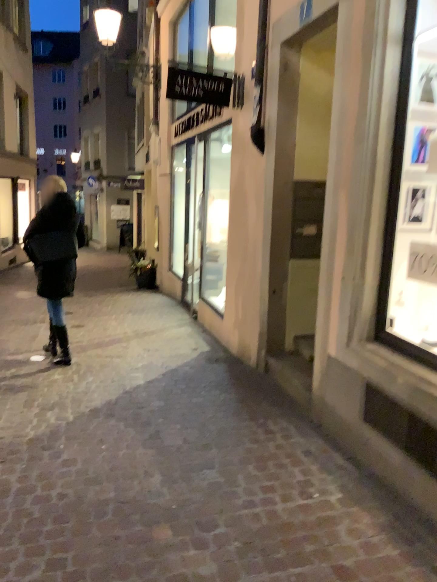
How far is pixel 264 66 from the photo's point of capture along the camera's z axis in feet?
13.2

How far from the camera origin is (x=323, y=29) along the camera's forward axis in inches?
140

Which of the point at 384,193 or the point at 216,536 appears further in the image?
the point at 384,193

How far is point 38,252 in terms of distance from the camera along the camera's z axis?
14.0 feet

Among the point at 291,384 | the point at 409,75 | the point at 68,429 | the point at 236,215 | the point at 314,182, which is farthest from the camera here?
the point at 236,215

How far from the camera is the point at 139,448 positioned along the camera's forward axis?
2811mm

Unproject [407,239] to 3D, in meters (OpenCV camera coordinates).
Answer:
(1.11, -0.27, 2.82)

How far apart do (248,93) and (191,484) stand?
3339 millimetres

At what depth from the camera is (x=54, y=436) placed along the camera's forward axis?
296 centimetres

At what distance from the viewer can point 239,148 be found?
15.2 feet

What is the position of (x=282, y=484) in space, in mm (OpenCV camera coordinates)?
(328, 1014, 2449)

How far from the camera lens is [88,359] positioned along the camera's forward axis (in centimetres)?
453

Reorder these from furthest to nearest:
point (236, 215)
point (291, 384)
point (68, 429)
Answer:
point (236, 215)
point (291, 384)
point (68, 429)

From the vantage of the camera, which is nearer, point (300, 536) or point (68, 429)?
point (300, 536)

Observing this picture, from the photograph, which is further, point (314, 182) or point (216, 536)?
point (314, 182)

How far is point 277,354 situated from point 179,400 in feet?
3.84

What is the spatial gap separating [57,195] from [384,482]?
3433mm

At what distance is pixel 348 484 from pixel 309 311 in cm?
193

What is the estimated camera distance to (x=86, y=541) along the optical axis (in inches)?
79.9

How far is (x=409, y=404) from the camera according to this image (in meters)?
2.38

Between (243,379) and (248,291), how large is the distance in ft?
2.97

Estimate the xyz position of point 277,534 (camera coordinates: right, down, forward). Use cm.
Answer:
(26, 107, 207)

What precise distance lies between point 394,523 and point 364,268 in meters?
1.32
